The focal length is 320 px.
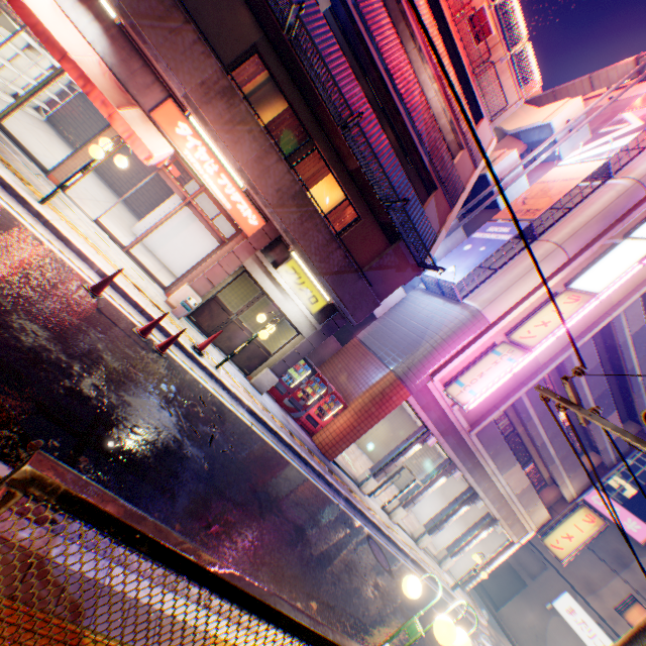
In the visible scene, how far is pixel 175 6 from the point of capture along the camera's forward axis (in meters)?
7.46

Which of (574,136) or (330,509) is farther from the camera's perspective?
(574,136)

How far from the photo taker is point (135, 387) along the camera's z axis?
6.14 m

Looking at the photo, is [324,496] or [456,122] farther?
[456,122]

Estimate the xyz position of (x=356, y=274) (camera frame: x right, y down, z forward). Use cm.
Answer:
(111, -161, 1064)

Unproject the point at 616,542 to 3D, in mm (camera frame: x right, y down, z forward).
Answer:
(22057, 16514, 24297)

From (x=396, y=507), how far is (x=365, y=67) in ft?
62.8

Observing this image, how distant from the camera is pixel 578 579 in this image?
78.7 ft

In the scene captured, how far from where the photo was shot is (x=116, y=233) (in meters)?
10.7

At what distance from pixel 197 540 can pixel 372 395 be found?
9.85 meters

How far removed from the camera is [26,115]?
1126 centimetres

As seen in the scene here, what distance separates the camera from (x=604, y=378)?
16859mm

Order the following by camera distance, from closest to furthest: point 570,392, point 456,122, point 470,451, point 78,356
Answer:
point 570,392 → point 78,356 → point 456,122 → point 470,451

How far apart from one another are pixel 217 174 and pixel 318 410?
9.61m

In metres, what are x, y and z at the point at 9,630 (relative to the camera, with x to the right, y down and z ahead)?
(-2.31, 2.26, 2.38)

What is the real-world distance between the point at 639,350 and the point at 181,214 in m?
23.3

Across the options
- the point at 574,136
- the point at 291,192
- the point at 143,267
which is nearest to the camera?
the point at 291,192

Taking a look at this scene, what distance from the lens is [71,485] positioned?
1.00 meters

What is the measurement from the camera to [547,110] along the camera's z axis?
18469mm

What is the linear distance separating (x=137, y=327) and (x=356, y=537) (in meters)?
9.48

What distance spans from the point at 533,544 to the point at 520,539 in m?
10.9

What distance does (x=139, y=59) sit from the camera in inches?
330

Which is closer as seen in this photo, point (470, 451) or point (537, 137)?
point (470, 451)
